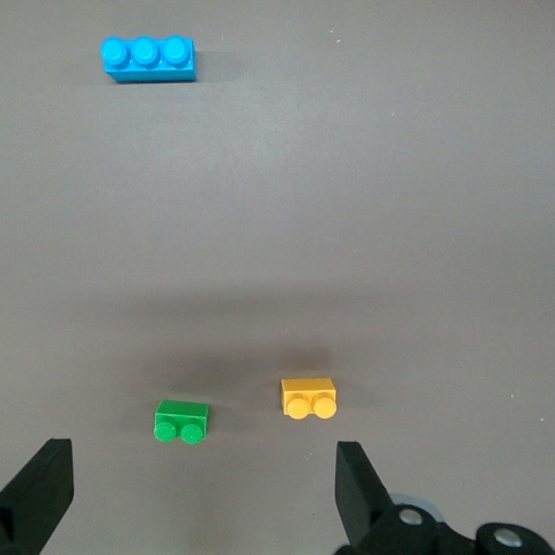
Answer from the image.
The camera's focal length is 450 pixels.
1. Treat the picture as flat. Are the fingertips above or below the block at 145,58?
Below.
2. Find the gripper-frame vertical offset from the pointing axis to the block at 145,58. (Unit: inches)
Up: 10 in.
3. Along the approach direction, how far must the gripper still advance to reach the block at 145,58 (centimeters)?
~32 cm.
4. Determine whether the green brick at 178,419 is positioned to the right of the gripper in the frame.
No.
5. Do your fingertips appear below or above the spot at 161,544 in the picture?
Above.
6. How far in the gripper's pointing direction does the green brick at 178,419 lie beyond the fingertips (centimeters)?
~36 cm.
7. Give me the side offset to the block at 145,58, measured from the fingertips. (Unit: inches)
Left: 3 in.
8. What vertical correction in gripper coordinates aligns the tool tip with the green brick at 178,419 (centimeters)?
Down: 13 cm.
